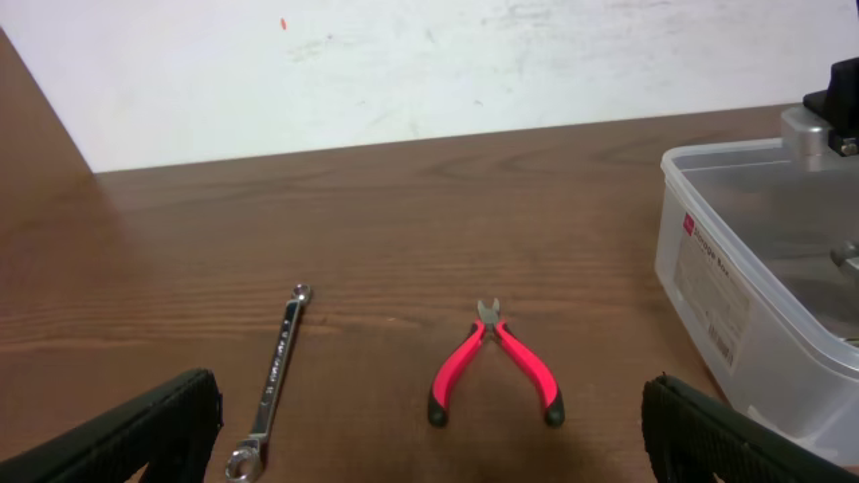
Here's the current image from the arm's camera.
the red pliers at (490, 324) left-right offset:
Right 4 centimeters
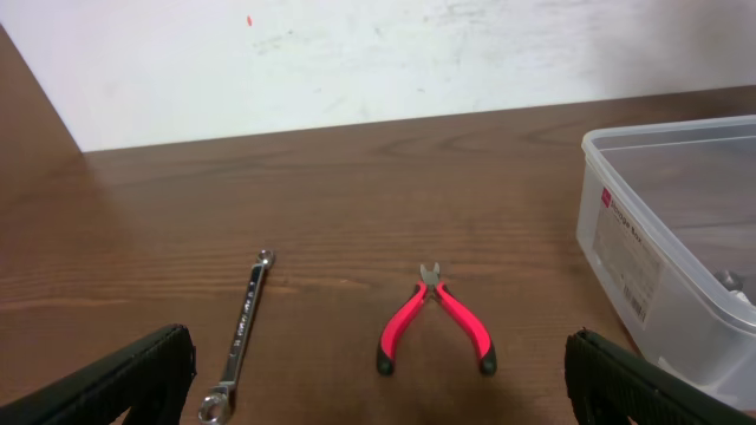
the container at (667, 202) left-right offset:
Right 25 centimeters
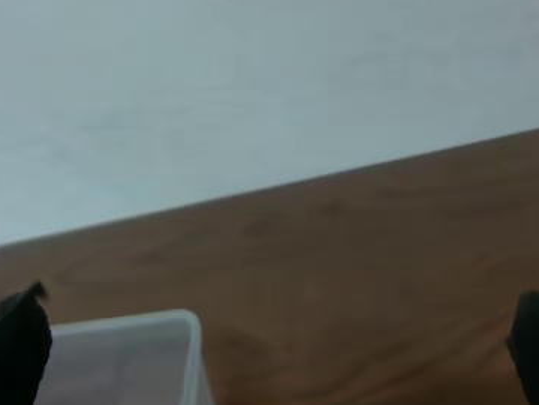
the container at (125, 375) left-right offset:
Left 12 centimeters
